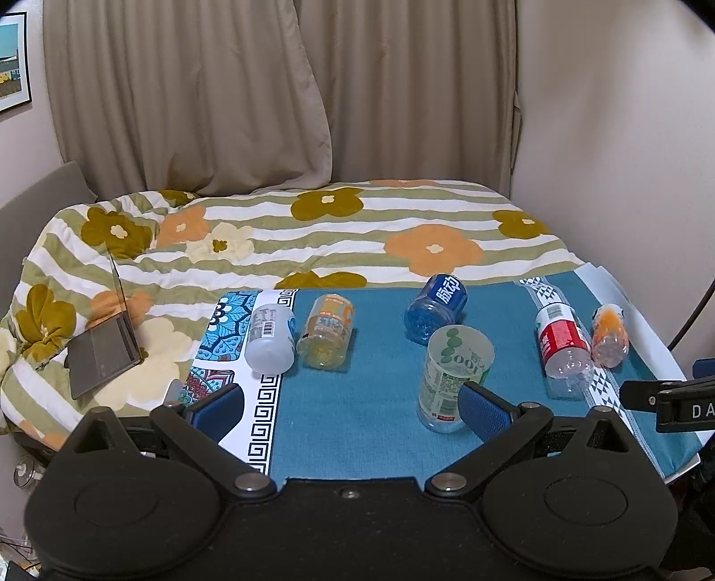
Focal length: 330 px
Is the blue cloth near [357, 402] or the point at [329, 242] the nearer one? Answer in JSON.
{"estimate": "blue cloth near [357, 402]"}

Where along the depth axis is the open laptop near [104, 352], counting from the camera, in centimeters? Answer in JSON.
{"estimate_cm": 66.5}

Depth of the point at [349, 78] from the viewer, in centimeters? Answer in JSON.
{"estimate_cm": 114.7}

how far away is the green-labelled cup near [452, 375] from the blue cloth near [357, 402]
Measure in centimeters. Answer in JSON.
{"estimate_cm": 13.8}

Report the depth value at the point at [158, 136]. Measure in centimeters. Answer in JSON.
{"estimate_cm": 116.7}

Estimate how far the point at [118, 368] lies from the open laptop near [104, 352] in the physical scene. Measure in centimeters. Answer in JSON.
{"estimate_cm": 9.7}

Between the point at [329, 242] and the point at [104, 255], how far is it, in centimeters? Answer in JSON.
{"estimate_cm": 78.0}

